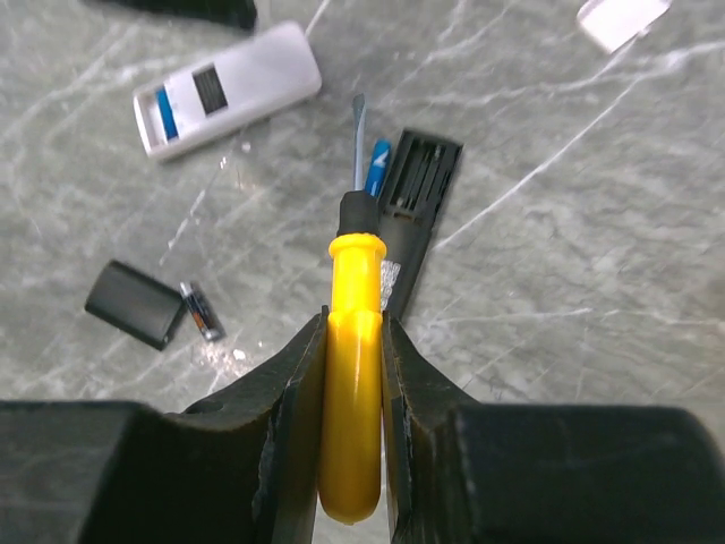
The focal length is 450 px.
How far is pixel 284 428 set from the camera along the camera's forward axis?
0.265 ft

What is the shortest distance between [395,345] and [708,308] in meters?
0.227

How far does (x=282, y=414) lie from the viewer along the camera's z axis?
8.1 centimetres

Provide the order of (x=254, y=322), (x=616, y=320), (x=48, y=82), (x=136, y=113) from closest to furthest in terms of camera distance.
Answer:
(x=616, y=320) < (x=254, y=322) < (x=136, y=113) < (x=48, y=82)

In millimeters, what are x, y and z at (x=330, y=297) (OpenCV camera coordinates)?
(-26, 17, 282)

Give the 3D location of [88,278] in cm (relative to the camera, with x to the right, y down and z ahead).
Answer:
(-19.8, 0.6, 31.1)

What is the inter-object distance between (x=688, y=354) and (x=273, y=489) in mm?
259

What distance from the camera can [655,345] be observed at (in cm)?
24.9

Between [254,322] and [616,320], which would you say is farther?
[254,322]

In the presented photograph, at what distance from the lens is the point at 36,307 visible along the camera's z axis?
0.313 m

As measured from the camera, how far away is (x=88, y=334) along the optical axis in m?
0.303

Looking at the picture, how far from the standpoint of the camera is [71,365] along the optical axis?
0.985 feet

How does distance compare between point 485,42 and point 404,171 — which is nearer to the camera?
point 404,171

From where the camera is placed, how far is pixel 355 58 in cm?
31.1

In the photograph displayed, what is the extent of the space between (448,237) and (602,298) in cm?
9.6

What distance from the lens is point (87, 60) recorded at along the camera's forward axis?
34.7 centimetres

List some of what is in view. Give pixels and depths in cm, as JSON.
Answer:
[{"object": "dark battery", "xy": [201, 313], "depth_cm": 28.4}]

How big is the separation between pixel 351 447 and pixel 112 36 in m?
0.383
